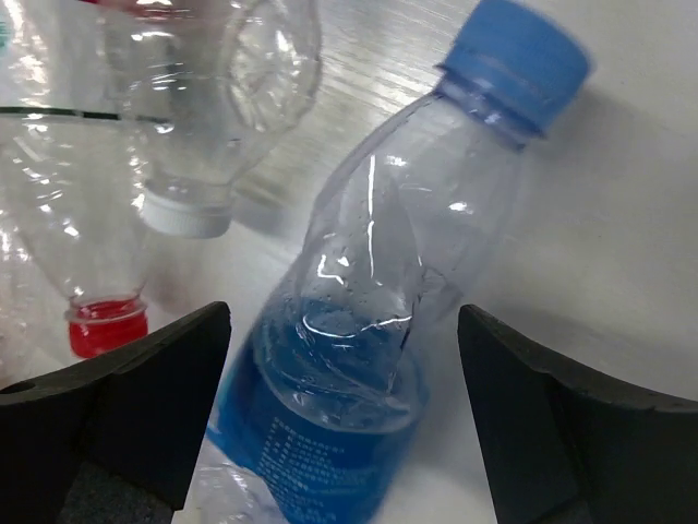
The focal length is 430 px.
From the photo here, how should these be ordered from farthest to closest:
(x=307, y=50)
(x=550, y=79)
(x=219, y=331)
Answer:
(x=307, y=50) → (x=219, y=331) → (x=550, y=79)

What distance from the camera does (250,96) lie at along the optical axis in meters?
0.179

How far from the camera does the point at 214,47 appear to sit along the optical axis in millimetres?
180

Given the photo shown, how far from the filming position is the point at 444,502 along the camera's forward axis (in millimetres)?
184

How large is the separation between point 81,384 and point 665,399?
0.102 meters

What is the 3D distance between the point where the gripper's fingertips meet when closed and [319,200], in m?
0.050

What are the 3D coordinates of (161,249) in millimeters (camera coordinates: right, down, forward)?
(-99, -5, 215)

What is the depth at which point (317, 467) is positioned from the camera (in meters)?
0.136

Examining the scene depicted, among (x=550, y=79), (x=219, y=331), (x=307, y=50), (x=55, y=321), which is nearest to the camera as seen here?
(x=550, y=79)

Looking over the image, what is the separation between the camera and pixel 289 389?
0.443 ft

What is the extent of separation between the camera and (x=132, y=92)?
6.09 inches

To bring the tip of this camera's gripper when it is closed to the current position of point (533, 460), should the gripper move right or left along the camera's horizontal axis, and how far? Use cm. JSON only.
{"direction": "right", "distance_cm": 4.1}

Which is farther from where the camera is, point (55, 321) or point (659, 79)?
point (55, 321)

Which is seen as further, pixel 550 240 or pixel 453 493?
pixel 453 493

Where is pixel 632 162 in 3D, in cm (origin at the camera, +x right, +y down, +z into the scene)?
(8.6, -3.1, 13.4)

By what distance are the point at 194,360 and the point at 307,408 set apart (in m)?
0.038

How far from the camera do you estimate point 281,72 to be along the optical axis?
0.562 ft

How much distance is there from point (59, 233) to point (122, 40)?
0.260 feet

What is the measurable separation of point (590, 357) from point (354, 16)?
149 millimetres

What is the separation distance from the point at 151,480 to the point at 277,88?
14.3cm

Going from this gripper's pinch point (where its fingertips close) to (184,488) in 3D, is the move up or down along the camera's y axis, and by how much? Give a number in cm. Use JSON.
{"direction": "down", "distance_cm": 4.3}

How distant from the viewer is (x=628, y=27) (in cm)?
12.7

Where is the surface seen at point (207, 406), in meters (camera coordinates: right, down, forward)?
(-0.046, 0.045, 0.130)

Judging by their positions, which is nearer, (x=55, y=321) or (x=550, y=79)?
(x=550, y=79)

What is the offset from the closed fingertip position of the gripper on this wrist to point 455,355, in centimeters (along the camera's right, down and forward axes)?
(4.4, 1.9, 2.0)

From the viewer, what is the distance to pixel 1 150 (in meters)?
0.158

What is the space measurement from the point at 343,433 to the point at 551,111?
4.45 inches
